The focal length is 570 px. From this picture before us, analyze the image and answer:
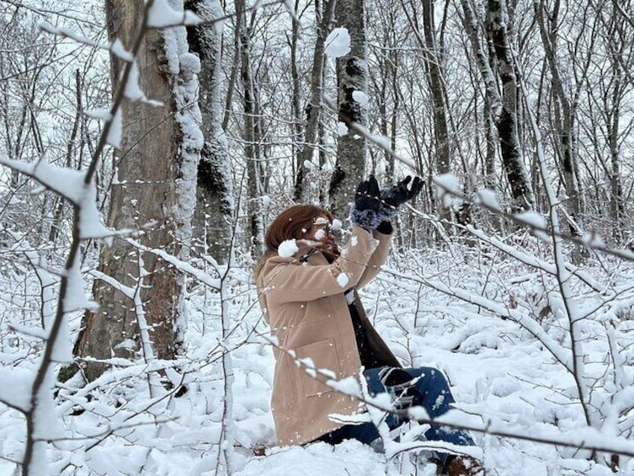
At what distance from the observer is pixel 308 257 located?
8.39 feet

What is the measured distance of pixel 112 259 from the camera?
119 inches

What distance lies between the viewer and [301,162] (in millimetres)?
10503

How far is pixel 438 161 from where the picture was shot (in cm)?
1020

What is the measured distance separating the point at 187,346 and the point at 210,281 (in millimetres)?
1423

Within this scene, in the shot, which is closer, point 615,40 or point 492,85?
point 492,85

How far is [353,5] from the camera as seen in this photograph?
4794mm

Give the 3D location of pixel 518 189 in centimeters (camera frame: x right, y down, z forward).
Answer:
(240, -58, 671)

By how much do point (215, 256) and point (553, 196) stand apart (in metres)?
4.66

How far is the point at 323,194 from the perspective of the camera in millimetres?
9297

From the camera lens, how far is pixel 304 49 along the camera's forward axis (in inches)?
539

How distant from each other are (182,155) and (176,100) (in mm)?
298

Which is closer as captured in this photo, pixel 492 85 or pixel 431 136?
pixel 492 85

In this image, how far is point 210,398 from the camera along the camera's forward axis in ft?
8.88

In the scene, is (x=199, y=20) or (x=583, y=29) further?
(x=583, y=29)

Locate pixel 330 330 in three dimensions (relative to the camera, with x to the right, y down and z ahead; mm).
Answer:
(56, 385, 2361)

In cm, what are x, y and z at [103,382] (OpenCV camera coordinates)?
(-64, 43, 172)

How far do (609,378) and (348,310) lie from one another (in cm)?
107

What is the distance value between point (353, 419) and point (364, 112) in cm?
325

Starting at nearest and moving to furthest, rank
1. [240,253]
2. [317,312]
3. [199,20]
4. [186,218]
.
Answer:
1. [199,20]
2. [317,312]
3. [186,218]
4. [240,253]

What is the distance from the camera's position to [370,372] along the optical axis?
230cm

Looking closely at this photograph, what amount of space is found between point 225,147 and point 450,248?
7.97 ft

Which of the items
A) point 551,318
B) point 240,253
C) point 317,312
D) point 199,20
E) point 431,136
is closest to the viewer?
point 199,20
